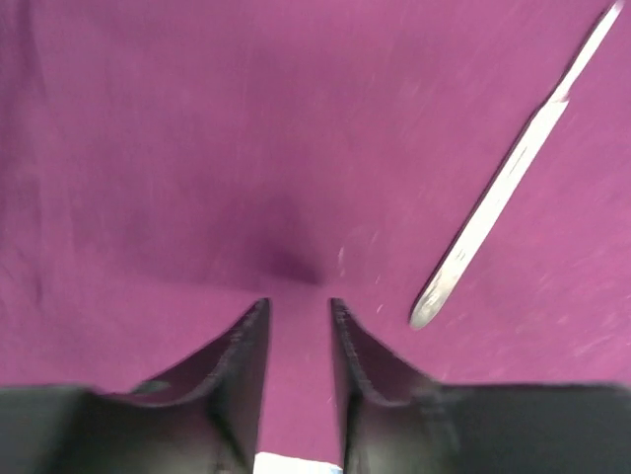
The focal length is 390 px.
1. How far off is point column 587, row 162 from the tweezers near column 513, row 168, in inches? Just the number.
1.2
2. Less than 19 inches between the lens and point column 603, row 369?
yes
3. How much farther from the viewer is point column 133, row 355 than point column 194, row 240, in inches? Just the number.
1.0
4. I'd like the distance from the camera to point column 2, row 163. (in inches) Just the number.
5.1
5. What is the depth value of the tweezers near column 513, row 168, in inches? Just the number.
5.6
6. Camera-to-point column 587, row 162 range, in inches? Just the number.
5.7
